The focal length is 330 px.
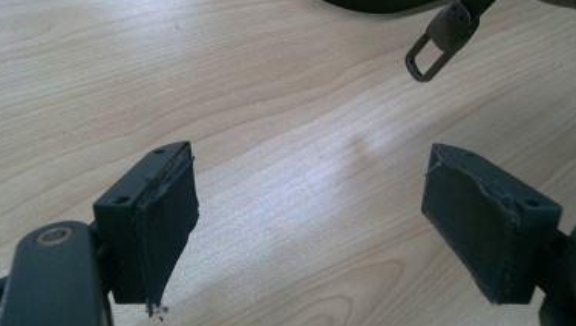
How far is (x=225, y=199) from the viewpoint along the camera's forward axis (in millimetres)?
179

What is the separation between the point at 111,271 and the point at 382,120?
0.192 metres

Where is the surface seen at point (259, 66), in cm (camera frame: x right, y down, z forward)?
(-1.9, -6.6, 22.9)

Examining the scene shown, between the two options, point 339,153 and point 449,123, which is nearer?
point 339,153

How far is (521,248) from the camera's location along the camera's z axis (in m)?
0.072

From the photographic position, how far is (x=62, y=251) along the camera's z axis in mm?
64

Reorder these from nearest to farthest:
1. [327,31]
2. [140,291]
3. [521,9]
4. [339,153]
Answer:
[140,291]
[339,153]
[327,31]
[521,9]

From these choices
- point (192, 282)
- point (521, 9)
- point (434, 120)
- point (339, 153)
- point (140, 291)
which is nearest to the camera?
point (140, 291)

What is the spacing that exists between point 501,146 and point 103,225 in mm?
254

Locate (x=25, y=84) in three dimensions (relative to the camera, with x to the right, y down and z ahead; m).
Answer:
(-0.150, -0.045, 0.190)

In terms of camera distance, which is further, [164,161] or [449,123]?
[449,123]

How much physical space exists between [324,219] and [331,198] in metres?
0.014

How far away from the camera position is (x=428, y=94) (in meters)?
0.247

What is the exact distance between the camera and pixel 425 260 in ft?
0.597

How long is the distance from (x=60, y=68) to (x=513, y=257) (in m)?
0.239

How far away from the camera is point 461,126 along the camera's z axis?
0.237 metres

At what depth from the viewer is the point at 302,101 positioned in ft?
0.725

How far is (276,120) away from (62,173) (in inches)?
4.73

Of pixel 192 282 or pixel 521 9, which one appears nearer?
pixel 192 282

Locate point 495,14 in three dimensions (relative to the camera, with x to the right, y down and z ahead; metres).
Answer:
(0.199, -0.142, 0.317)

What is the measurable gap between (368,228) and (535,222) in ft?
0.390

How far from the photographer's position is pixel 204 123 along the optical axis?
19.9 cm

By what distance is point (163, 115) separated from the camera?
0.197 m
